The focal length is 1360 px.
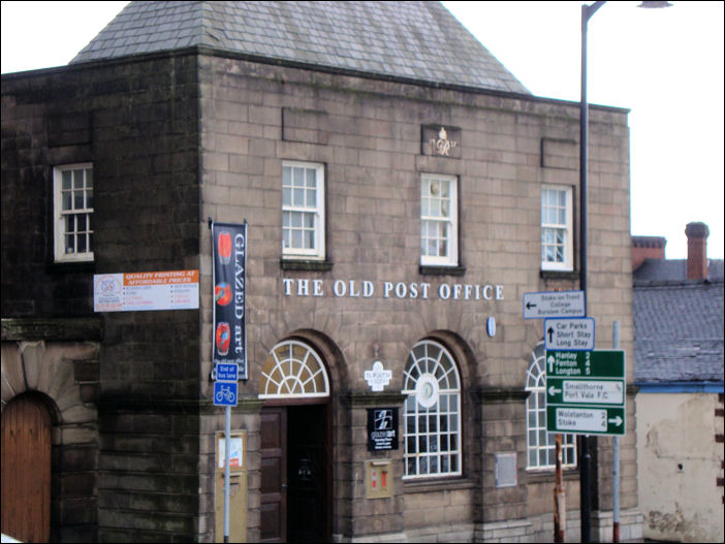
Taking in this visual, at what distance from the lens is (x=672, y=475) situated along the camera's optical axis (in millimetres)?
28859

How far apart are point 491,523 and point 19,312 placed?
932cm

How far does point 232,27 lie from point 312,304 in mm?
5031

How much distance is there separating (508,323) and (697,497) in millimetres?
6318

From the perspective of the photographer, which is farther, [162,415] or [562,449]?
[562,449]

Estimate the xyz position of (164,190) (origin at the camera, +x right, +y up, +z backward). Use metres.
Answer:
(-3.19, 1.31, -21.91)

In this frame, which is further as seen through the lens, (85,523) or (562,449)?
(562,449)

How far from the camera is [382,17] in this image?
26.8 m

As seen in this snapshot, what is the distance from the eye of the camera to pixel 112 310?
22328 millimetres

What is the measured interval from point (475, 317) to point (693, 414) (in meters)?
6.38

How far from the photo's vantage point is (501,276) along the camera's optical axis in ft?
83.8

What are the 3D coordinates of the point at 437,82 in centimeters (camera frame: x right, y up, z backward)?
(136, 346, -2473)

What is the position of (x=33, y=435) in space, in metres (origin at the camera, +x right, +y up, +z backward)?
(-5.37, -2.67, -22.22)

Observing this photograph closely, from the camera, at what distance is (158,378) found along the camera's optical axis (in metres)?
21.8

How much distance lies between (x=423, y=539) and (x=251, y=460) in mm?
4002

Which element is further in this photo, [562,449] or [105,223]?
[562,449]

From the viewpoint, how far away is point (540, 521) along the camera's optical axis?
26.0 metres

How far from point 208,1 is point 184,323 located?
605 centimetres

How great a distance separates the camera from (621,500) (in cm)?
2703

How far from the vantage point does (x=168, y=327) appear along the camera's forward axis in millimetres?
21750

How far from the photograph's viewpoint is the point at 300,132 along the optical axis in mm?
22891
